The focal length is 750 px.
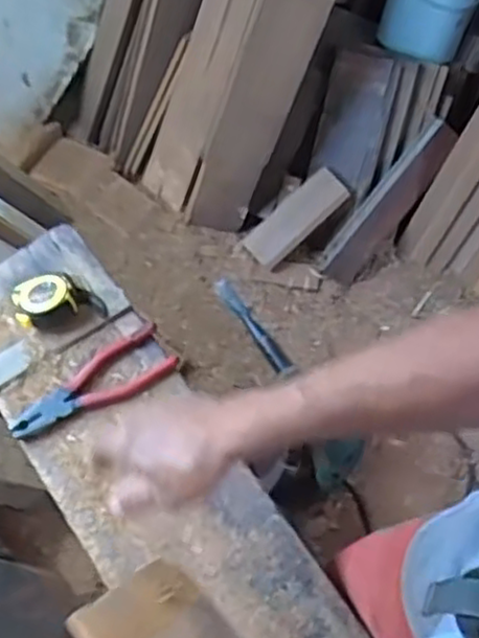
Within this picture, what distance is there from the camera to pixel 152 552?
2.504ft

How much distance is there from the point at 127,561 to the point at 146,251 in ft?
2.623

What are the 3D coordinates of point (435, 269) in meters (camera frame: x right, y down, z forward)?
(0.400, -0.101, 1.525)

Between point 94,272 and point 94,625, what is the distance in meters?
0.442

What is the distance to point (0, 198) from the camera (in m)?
1.348

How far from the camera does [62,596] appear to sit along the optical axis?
1161 mm

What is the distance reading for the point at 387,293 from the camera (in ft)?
5.016

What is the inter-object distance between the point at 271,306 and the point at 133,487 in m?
0.929

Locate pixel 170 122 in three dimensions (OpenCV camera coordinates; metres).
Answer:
(-0.127, -0.367, 1.416)

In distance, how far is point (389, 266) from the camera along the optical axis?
152.1cm

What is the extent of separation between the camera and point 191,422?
1.820ft

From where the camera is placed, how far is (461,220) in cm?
147.2

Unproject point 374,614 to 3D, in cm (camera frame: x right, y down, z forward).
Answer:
(12.6, 27.4, 69.0)

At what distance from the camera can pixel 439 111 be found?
1.421 metres

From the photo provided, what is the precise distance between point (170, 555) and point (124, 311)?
0.276 metres

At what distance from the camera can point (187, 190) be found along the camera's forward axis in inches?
58.05
